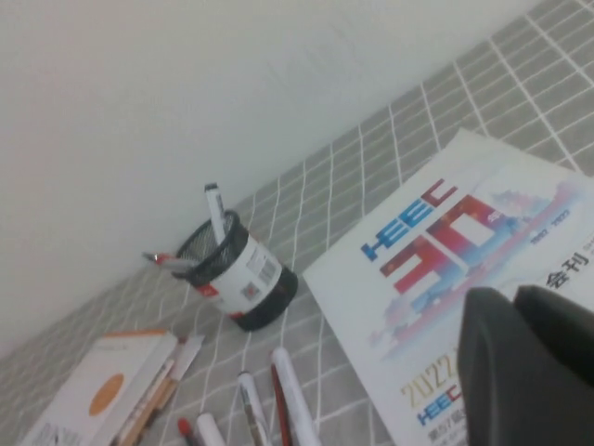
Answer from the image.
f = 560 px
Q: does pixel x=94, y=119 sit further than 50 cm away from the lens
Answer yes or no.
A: yes
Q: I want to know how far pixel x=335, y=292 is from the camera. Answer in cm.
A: 49 cm from the camera.
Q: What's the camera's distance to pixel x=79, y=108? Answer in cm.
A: I'd estimate 81 cm.
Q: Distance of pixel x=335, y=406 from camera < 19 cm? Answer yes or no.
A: no
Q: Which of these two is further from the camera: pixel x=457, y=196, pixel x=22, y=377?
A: The more distant is pixel x=22, y=377.
